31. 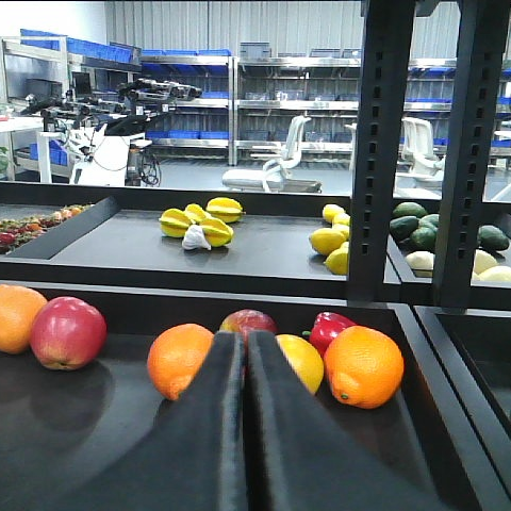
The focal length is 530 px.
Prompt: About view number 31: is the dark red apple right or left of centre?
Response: Left

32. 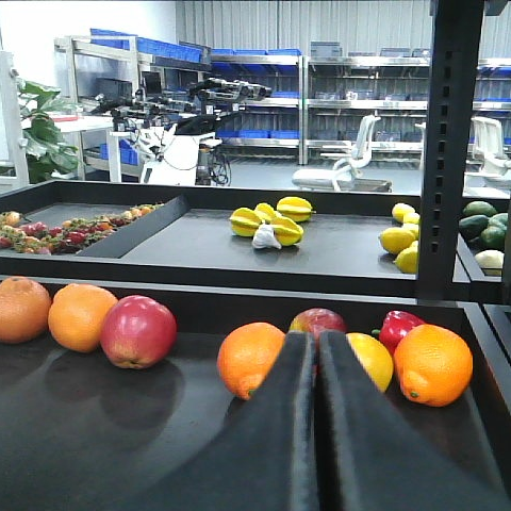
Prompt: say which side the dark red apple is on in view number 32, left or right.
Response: Left

